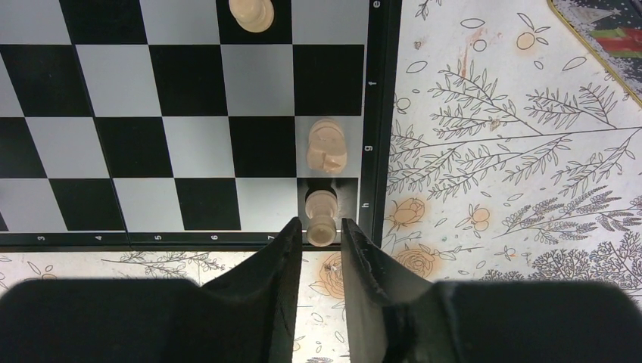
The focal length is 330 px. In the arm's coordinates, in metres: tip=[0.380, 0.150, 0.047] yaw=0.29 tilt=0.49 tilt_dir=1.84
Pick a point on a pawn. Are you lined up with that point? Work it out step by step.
Pawn: pixel (322, 206)
Spot straight below the gripper: (322, 225)
Gap right in the picture ≈ 0.000 m
Gap up in the picture ≈ 0.006 m
Picture right, in the arm's axes = (cos(yaw), sin(yaw)) = (cos(0.29), sin(0.29)) = (0.958, 0.286)
Picture up, in the arm's axes = (-sin(yaw), cos(yaw)) = (-0.286, 0.958)
Move = gap right × picture right + gap up × picture up = 0.000 × (0.958, 0.286) + 0.006 × (-0.286, 0.958) = (-0.002, 0.006) m
New position = tip + move = (0.380, 0.150) + (-0.002, 0.006) = (0.378, 0.156) m
Distance to move = √((-0.002)² + 0.006²) = 0.006 m
Lined up (within 0.02 m)? 0.006 < 0.02, so yes
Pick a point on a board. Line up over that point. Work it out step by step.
Board: pixel (163, 103)
Spot straight below the gripper: (322, 225)
Gap right in the picture ≈ -0.073 m
Gap up in the picture ≈ 0.052 m
Picture right, in the arm's axes = (cos(yaw), sin(yaw)) = (cos(0.29), sin(0.29)) = (0.958, 0.286)
Picture up, in the arm's axes = (-sin(yaw), cos(yaw)) = (-0.286, 0.958)
Move = gap right × picture right + gap up × picture up = -0.073 × (0.958, 0.286) + 0.052 × (-0.286, 0.958) = (-0.085, 0.029) m
New position = tip + move = (0.380, 0.150) + (-0.085, 0.029) = (0.295, 0.179) m
Distance to move = √((-0.085)² + 0.029²) = 0.090 m
Lined up before moving (within 0.02 m)? 0.090 ≥ 0.02, so no
